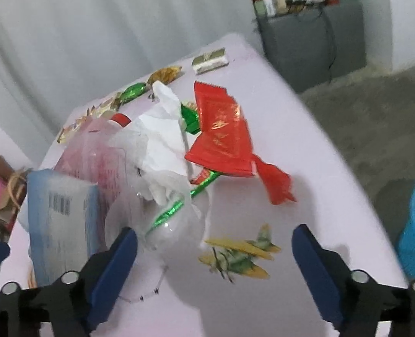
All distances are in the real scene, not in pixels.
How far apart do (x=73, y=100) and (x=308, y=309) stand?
4.357 feet

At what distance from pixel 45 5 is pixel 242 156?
1.212 m

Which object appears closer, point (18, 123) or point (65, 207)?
point (65, 207)

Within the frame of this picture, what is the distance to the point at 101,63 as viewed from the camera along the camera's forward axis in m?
0.990

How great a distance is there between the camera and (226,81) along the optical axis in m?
0.410

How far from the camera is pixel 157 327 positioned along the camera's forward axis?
16.6 cm

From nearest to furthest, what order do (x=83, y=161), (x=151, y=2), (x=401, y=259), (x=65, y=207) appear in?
(x=65, y=207), (x=83, y=161), (x=401, y=259), (x=151, y=2)

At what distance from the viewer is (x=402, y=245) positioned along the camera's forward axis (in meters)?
0.428

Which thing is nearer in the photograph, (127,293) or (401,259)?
(127,293)

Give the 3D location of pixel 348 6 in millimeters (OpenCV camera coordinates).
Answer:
(671, -785, 777)

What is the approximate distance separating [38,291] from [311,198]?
20.9 centimetres

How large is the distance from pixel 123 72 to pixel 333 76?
1.075 meters

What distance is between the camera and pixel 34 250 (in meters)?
0.177

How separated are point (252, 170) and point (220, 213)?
0.052 meters

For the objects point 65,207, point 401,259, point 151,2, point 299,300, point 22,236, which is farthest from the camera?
point 151,2

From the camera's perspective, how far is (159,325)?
16.8 cm

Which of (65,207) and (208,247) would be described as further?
(208,247)

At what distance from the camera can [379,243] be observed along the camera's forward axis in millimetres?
147

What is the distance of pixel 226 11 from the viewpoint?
2.959ft

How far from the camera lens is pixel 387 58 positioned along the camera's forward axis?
2.995 ft

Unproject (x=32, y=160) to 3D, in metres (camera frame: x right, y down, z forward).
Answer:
(-0.976, -0.045, 1.049)

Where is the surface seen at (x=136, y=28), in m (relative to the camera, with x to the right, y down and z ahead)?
(-0.334, -0.647, 0.917)

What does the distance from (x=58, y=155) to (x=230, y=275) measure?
515 mm
